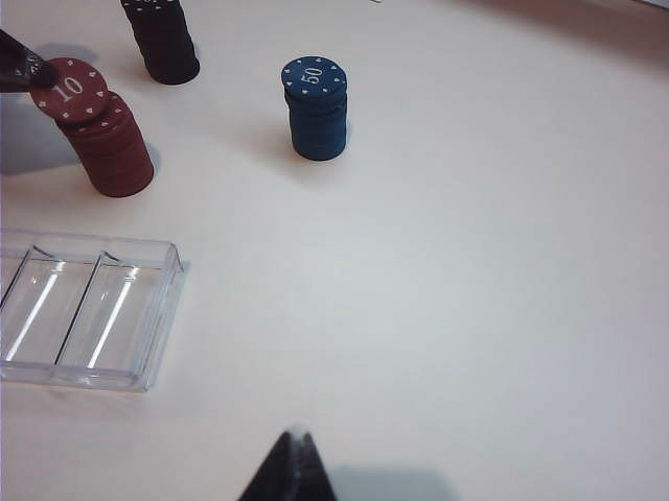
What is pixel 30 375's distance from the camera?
0.798 feet

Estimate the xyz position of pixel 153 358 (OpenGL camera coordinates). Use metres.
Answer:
(-0.098, -0.058, -0.251)

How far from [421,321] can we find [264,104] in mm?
209

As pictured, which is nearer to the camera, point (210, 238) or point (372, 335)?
point (372, 335)

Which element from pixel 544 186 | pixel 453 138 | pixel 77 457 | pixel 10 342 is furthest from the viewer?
pixel 453 138

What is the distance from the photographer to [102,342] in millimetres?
254

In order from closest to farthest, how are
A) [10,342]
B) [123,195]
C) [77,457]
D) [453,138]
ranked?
[77,457], [10,342], [123,195], [453,138]

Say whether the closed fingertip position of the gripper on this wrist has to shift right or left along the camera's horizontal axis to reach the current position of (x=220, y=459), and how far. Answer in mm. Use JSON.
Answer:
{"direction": "left", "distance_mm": 48}

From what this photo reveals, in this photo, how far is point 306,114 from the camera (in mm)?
304

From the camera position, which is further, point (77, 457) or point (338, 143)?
point (338, 143)

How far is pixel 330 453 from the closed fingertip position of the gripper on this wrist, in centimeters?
14.5

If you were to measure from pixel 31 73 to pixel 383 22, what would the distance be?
293 mm

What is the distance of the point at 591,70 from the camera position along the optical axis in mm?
406

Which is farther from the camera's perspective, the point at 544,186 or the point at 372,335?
the point at 544,186

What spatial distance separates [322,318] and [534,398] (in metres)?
0.119

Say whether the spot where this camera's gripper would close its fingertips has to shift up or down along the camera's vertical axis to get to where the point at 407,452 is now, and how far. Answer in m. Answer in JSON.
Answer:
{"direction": "down", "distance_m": 0.061}

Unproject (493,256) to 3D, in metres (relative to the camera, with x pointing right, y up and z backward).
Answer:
(0.095, -0.004, -0.296)

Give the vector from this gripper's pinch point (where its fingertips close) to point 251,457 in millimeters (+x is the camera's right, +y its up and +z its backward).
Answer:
(-33, -62, -130)

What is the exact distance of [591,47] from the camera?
16.72 inches

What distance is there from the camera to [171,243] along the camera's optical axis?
0.276 meters

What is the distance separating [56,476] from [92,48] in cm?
33.4

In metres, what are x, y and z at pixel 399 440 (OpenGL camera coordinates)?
(0.029, -0.094, -0.232)

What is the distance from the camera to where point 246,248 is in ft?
0.956

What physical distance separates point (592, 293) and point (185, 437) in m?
0.239

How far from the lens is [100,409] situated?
235mm

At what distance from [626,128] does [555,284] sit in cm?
16.6

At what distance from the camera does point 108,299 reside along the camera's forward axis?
26.9cm
